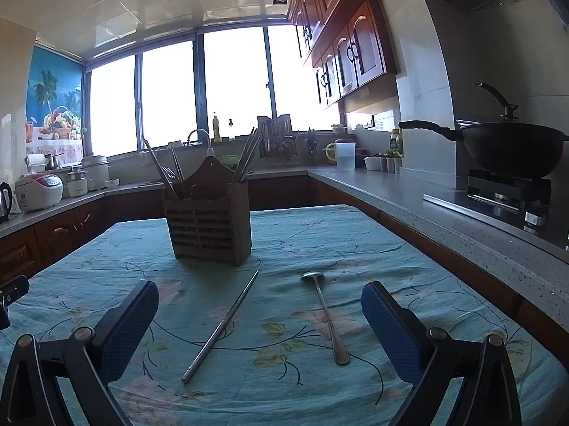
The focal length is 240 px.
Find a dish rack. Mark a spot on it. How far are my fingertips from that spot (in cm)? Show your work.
Where the fingertips would meet: pixel (260, 277), depth ≈ 12.9 cm
Dish rack: pixel (208, 224), depth ≈ 39.1 cm
Ahead = object depth − fingertip depth = 39.1 − 12.9 = 26.2 cm
Right of the fingertips ≈ -8.2 cm
Down from the fingertips ≈ -1.4 cm
Distance = √(ahead² + right² + down²) = √(26.2² + (-8.2)² + (-1.4)²) = 27.5 cm
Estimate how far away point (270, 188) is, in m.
1.441
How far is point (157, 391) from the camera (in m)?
0.148
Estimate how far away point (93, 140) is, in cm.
196.8
